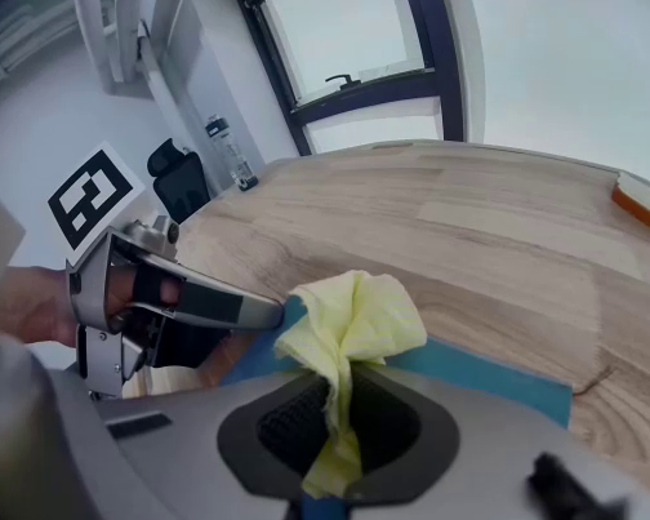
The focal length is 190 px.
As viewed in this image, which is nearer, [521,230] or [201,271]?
[521,230]

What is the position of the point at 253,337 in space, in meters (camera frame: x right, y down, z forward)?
(-0.064, 0.067, 0.160)

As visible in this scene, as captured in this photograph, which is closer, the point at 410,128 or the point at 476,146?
the point at 476,146

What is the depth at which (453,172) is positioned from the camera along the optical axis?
0.835 feet

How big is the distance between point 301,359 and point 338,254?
13.0cm

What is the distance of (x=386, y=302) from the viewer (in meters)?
0.106

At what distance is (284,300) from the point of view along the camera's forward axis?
0.187m

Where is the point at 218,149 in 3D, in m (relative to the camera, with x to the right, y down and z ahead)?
(-0.343, -0.352, 0.543)

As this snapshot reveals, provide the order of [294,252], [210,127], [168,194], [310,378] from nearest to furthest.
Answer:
[310,378], [294,252], [210,127], [168,194]

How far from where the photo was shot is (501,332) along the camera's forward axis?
92 millimetres

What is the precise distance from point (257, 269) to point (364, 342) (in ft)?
0.606

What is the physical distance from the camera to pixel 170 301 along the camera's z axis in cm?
10.9

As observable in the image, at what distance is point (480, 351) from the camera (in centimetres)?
9.1

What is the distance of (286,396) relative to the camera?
6.5 centimetres

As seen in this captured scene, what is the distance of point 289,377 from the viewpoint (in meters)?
0.081

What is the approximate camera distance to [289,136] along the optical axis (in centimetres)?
109.4

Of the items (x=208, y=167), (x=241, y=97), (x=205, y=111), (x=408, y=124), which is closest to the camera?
(x=408, y=124)

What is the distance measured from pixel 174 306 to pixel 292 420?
100 millimetres

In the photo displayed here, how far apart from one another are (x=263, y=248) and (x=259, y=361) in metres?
0.174

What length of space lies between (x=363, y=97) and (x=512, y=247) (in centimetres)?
93.0

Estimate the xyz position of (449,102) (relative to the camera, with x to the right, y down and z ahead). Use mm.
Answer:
(410, -546, 481)

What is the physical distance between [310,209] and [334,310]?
0.785 ft

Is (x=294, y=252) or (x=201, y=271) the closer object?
(x=294, y=252)
